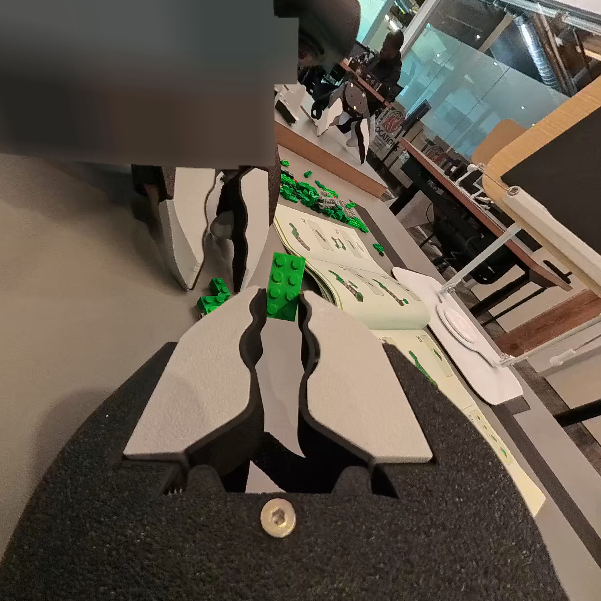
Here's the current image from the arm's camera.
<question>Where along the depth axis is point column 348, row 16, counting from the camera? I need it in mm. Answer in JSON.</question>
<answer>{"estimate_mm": 147}</answer>
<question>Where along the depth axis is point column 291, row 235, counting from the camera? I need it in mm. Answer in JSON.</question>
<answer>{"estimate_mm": 341}</answer>
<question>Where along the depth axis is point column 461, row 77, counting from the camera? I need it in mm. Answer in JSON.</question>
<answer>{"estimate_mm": 4317}</answer>
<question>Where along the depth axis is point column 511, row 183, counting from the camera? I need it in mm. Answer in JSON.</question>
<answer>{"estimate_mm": 412}</answer>
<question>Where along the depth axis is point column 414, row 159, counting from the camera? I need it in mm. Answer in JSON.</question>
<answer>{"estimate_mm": 2023}</answer>
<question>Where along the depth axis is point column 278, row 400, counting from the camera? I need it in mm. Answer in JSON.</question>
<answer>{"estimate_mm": 184}</answer>
